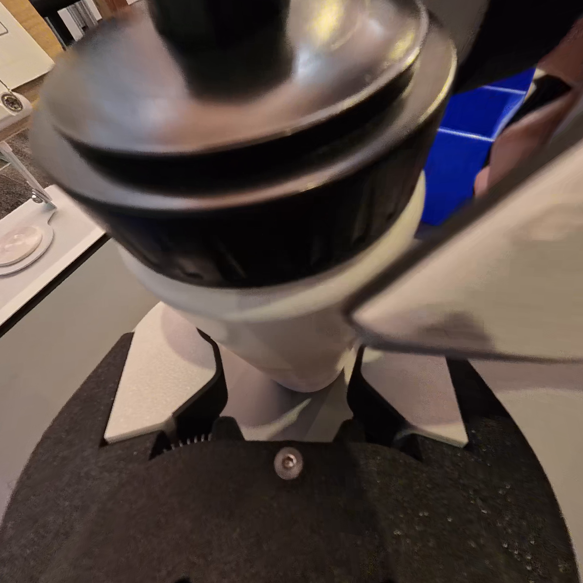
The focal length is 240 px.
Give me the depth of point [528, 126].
0.087 m

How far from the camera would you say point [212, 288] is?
0.046 m

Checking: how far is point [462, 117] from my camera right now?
0.327 m

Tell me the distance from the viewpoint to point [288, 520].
0.042 m

